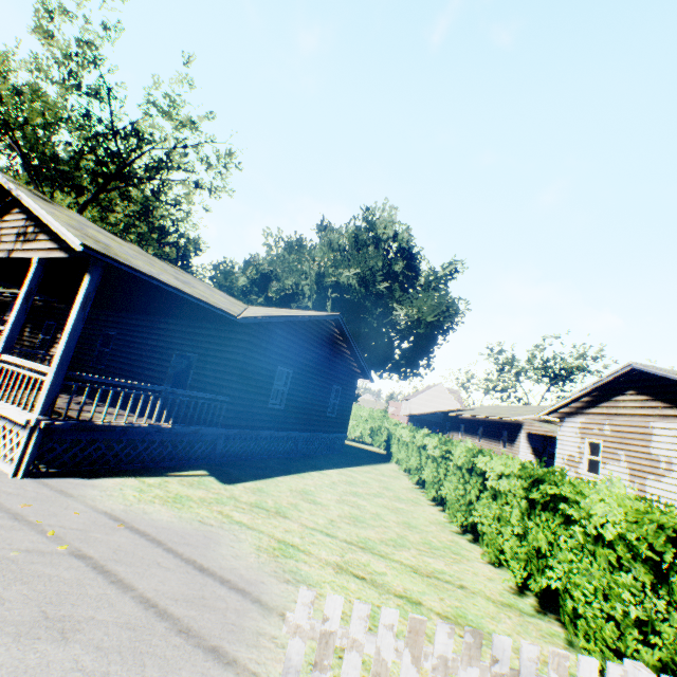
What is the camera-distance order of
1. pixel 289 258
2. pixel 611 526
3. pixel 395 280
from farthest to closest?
pixel 395 280 → pixel 289 258 → pixel 611 526

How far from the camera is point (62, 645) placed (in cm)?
303

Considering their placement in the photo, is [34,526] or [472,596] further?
[472,596]

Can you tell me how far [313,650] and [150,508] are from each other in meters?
4.20

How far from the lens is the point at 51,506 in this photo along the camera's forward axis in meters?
5.55

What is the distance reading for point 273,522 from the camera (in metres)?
6.96

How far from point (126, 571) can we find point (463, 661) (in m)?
4.12

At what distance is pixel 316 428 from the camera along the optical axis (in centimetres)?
1641

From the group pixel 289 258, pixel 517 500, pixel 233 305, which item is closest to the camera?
pixel 517 500

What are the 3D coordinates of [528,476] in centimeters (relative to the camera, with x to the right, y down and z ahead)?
(357, 260, 636)

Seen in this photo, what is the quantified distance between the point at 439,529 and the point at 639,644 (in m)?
5.45

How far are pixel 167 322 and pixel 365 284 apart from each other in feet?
87.0

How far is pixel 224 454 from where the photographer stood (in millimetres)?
11188

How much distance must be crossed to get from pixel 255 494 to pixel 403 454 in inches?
407

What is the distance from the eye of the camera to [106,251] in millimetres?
7016

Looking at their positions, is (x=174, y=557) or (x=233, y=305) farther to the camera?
(x=233, y=305)

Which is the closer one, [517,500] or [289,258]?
[517,500]

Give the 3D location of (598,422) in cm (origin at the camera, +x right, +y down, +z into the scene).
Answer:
(1178, 382, 1536)

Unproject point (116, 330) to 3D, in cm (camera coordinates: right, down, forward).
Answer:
(-951, -34, 1452)

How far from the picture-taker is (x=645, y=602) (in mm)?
3824

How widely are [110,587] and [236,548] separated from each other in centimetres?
194

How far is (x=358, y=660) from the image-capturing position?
228 centimetres

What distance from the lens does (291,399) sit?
14164 millimetres
